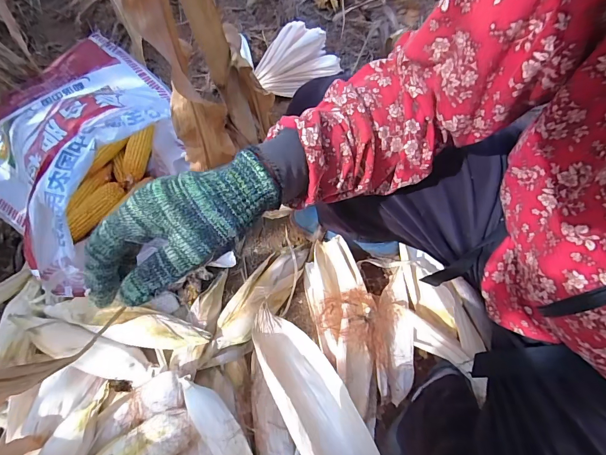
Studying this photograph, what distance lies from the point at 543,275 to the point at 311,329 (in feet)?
1.71

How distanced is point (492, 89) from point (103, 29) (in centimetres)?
120.9

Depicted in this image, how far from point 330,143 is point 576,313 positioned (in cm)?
23.3

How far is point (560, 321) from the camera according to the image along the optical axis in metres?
0.29

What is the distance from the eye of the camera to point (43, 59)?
1118mm

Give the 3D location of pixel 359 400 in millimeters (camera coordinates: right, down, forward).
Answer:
(100, 310, 614)

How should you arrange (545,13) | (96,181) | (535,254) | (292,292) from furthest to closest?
(96,181)
(292,292)
(535,254)
(545,13)

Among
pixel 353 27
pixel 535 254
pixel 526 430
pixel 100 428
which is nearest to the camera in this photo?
pixel 535 254

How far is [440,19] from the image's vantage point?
0.830 feet

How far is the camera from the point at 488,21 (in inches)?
8.85

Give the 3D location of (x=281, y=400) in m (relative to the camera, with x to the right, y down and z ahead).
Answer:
(-0.019, 0.149, 0.294)

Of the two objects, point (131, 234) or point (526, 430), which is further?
point (526, 430)

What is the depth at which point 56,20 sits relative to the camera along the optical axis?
1.15m

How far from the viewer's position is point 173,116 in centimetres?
49.5

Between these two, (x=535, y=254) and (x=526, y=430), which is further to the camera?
(x=526, y=430)

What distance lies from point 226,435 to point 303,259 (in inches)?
13.99

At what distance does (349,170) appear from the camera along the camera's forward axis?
306mm

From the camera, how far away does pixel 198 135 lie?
53.4 cm

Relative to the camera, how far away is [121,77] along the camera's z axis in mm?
936

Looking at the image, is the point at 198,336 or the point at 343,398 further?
the point at 198,336

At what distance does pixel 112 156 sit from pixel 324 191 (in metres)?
0.72

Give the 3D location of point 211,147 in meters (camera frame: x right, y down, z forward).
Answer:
(-0.150, -0.131, 0.563)

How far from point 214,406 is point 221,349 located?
5.12 inches
